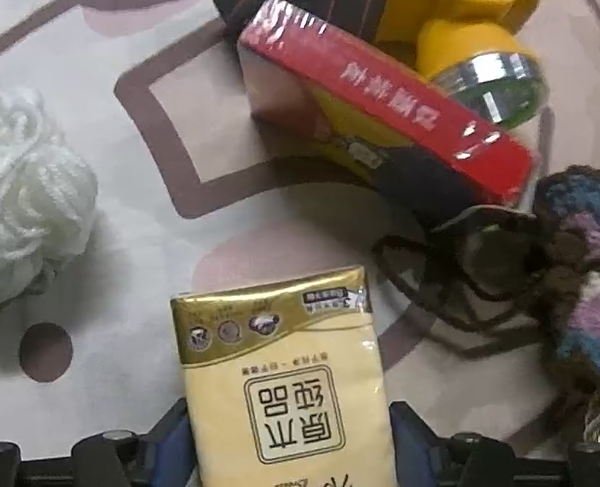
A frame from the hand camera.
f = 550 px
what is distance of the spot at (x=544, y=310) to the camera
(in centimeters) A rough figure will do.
19cm
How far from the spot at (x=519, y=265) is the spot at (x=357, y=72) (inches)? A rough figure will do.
4in
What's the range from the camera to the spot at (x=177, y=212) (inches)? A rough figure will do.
7in
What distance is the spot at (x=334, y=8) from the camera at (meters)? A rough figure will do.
0.18m
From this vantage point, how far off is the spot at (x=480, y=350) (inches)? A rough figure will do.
7in
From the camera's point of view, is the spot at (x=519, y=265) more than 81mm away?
yes
